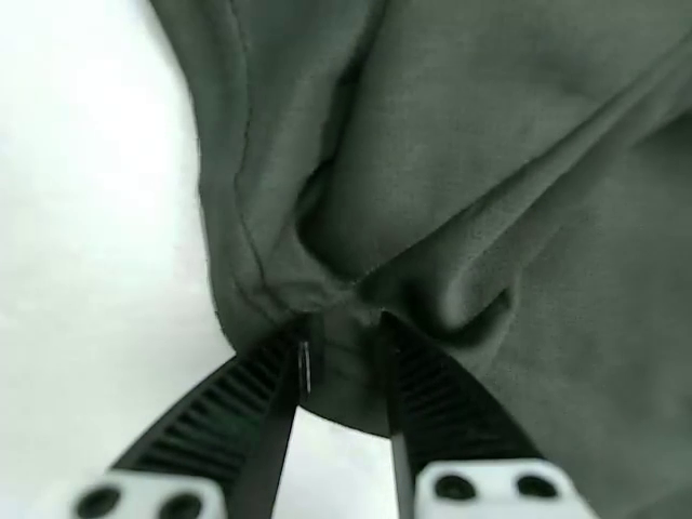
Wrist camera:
Range to point (37, 390)?
Answer: 6.3 in.
Quick one: point (415, 109) or point (64, 276), which is farther out from the camera?
Answer: Point (64, 276).
In this picture, how far from the camera is point (487, 304)?
Answer: 5.5 in.
Point (135, 425) or point (156, 442), which one's closer?
Answer: Point (156, 442).
Find the real distance, not the image one, between point (487, 304) and point (135, 425).
Answer: 4.8 in.
How far back from the lens is point (74, 295)?
Answer: 5.8 in.
Find the real distance, not the image one, between point (64, 276) and point (37, 390).
Answer: 1.8 in.
